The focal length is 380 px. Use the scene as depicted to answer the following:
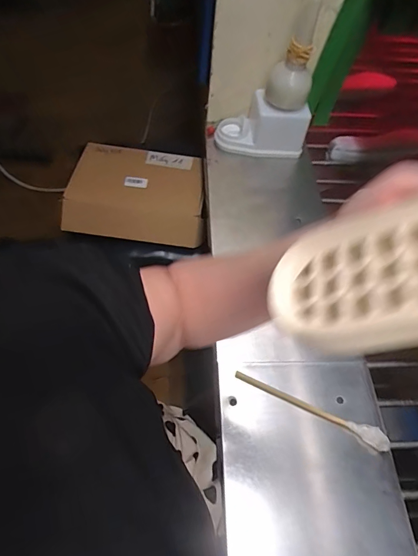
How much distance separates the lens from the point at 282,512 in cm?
49.5

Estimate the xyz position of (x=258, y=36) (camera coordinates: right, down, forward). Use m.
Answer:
(0.097, -0.479, 0.761)

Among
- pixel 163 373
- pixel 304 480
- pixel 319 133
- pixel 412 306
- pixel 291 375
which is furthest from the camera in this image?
pixel 163 373

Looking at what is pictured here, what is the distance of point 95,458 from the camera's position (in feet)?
0.890

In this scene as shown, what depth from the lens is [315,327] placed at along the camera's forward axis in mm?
224

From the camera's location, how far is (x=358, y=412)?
558mm

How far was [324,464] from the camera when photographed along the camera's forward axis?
20.52 inches

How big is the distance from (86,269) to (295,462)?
43.7 cm

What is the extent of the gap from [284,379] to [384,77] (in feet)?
2.887

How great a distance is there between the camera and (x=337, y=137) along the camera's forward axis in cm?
91.9

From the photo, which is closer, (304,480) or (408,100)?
(304,480)

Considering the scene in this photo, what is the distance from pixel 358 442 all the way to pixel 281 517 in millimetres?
149

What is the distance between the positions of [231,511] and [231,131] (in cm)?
71.8

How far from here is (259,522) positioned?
0.490 metres

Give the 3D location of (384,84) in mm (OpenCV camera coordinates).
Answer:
(466, -513, 1021)

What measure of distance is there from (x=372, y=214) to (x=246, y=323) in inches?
7.31

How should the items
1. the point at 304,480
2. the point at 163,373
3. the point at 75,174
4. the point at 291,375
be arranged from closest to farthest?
the point at 304,480 < the point at 291,375 < the point at 75,174 < the point at 163,373

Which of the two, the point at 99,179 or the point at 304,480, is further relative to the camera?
the point at 99,179

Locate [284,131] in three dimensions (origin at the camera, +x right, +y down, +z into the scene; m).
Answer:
(0.160, -0.312, 0.818)

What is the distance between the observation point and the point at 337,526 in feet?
1.586

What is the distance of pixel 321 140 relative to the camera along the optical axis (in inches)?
37.59

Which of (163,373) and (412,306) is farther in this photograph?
(163,373)

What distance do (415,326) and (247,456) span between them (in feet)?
1.341
